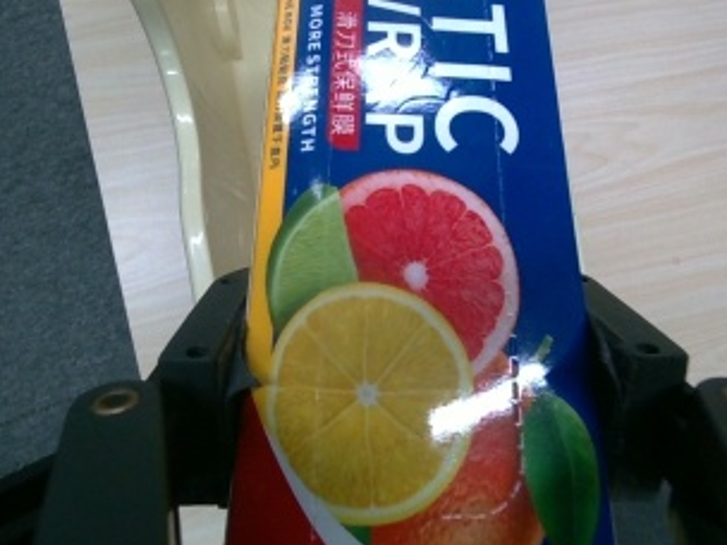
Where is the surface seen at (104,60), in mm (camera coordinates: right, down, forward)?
(-181, -148, 354)

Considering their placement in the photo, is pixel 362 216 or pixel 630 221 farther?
pixel 630 221

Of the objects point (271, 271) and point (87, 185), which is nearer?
point (271, 271)

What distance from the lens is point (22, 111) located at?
0.963 metres

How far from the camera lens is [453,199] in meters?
0.087

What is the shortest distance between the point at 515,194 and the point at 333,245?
32 mm

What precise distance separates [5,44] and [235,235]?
101.4 centimetres

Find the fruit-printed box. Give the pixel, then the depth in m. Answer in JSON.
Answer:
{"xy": [417, 343], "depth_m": 0.080}

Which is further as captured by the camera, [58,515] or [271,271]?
[271,271]

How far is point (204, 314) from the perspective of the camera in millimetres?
85

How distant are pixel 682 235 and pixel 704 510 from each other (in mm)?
394

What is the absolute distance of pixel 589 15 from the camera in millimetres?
397

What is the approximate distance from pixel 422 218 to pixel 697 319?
400mm

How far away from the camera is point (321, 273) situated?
0.271ft

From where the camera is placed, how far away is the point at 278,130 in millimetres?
91

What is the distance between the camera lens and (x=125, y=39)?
0.356 metres

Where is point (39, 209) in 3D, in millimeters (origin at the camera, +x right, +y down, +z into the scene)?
(-615, -120, 962)

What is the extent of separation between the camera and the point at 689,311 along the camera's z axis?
0.399m
